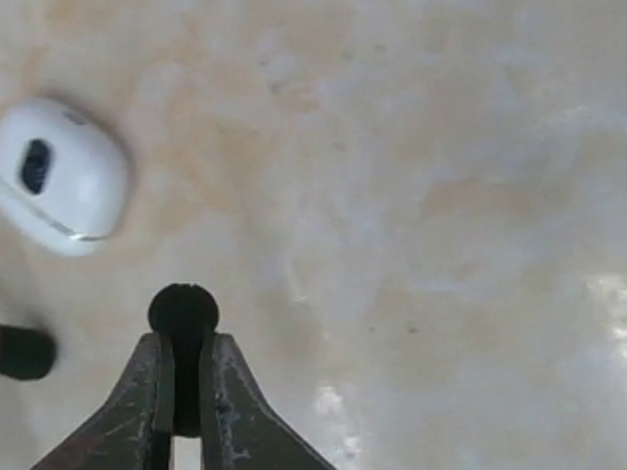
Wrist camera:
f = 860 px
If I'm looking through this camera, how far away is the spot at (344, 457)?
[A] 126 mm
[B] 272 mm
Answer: [B] 272 mm
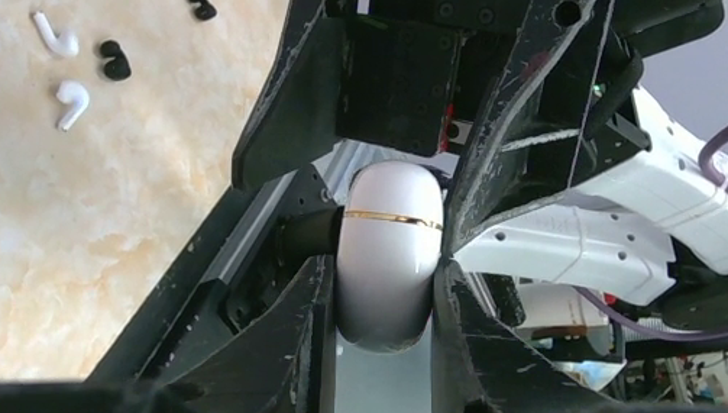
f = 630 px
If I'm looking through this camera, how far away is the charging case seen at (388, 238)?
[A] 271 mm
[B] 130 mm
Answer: [B] 130 mm
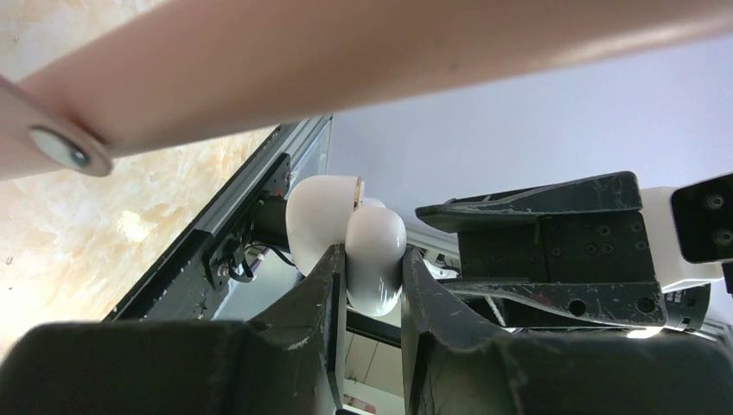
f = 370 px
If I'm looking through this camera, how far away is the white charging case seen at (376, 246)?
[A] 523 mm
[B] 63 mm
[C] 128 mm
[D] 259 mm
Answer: [C] 128 mm
